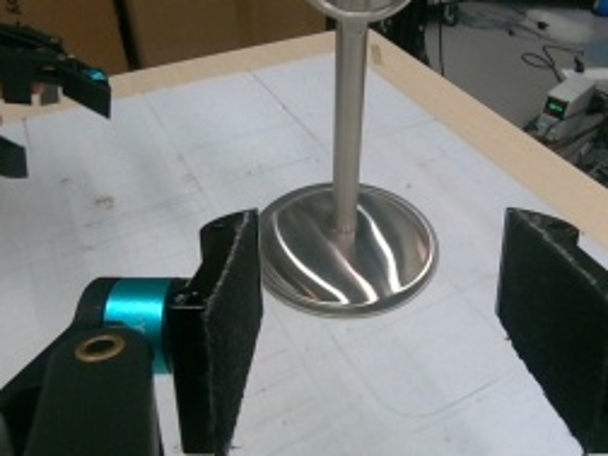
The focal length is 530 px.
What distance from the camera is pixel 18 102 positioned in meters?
0.366

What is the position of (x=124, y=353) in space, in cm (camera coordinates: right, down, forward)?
(-2.1, 1.5, 6.4)

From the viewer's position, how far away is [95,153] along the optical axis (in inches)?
20.12

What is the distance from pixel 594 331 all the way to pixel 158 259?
0.364m

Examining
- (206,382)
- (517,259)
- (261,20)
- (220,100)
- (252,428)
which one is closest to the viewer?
(206,382)

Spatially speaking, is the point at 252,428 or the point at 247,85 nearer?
the point at 252,428

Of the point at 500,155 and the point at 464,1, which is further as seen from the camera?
the point at 464,1

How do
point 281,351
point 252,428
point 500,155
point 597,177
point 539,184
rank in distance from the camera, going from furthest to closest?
point 597,177 > point 500,155 > point 539,184 > point 281,351 > point 252,428

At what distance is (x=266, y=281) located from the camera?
37.9 centimetres

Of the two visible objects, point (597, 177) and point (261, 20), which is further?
point (261, 20)

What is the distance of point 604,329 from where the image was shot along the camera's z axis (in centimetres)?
7.0

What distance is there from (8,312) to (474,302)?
0.323m

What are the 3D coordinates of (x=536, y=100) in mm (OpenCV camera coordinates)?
(839, -461, 1851)

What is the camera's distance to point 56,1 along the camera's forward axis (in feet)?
5.780

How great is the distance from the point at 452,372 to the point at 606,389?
266mm

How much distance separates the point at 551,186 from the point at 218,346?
1.463 ft

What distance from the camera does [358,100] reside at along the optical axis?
32.7 cm

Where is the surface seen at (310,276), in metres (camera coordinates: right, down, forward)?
(0.005, 0.035, 0.376)

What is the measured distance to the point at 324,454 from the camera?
0.288 meters

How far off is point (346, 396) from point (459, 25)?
7.807ft

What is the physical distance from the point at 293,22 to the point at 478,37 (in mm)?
820

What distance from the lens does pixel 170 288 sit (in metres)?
0.078

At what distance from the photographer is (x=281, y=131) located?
53.5cm
